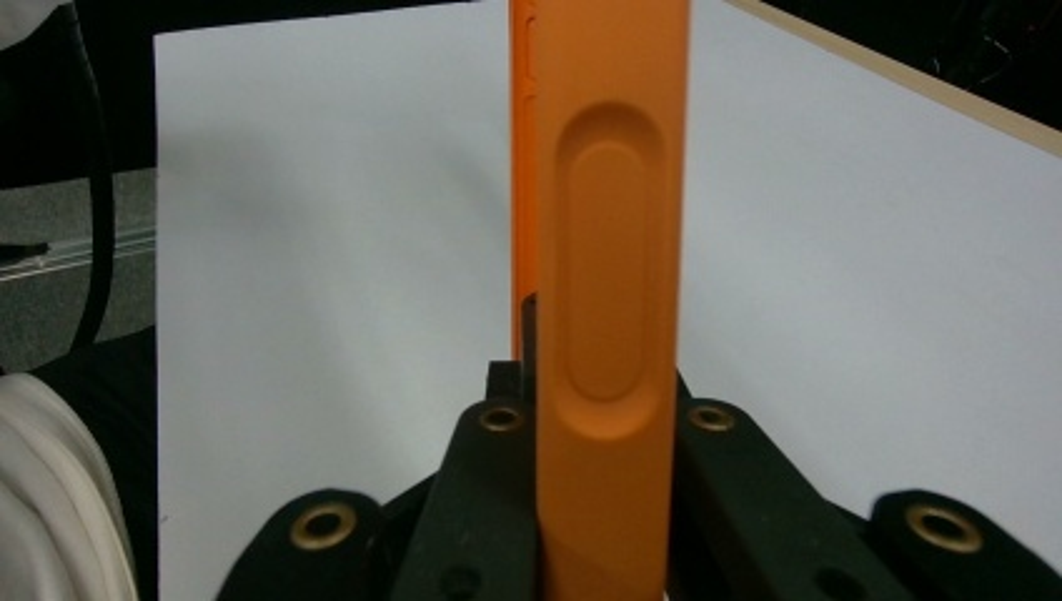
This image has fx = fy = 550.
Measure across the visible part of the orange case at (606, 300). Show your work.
True size ≈ 1.2 cm
Endpoints: (539, 300), (675, 300)
Size in the image = 675 - 539 = 136 px
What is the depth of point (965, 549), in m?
0.051
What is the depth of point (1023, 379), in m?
0.210
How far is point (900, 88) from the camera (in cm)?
40.0
